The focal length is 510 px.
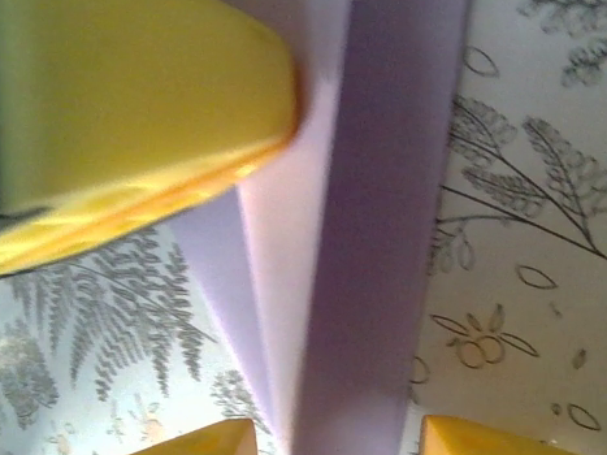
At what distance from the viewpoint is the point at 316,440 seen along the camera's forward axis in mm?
111

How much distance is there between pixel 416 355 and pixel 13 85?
0.079 m

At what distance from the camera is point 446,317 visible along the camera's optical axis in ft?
0.305

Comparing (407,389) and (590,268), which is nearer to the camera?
(590,268)

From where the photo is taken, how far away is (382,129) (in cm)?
9.3

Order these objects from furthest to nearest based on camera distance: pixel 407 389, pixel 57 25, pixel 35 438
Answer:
pixel 35 438 > pixel 407 389 > pixel 57 25

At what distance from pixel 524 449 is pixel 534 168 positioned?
0.044m

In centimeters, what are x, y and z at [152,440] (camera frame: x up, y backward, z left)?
(-7.1, -16.9, 5.0)

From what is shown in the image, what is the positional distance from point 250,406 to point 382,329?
0.172 ft

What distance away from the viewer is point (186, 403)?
0.502ft

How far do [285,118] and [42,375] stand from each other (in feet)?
0.673

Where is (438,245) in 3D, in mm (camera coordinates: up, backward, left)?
(-3, -93, -25)

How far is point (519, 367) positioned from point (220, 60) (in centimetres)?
6.8

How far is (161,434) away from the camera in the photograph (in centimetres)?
16.5

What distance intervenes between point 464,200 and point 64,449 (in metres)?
0.210

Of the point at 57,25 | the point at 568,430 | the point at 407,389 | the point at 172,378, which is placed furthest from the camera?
the point at 172,378

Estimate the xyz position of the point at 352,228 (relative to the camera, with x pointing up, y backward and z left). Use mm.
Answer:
(0, -99, -10)

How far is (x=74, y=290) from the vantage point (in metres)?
0.196

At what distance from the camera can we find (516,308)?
8.4 cm

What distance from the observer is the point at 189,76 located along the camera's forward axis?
0.065 m

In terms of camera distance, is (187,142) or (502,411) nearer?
(187,142)

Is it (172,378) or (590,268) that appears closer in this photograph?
(590,268)

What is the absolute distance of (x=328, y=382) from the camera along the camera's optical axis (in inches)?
4.20
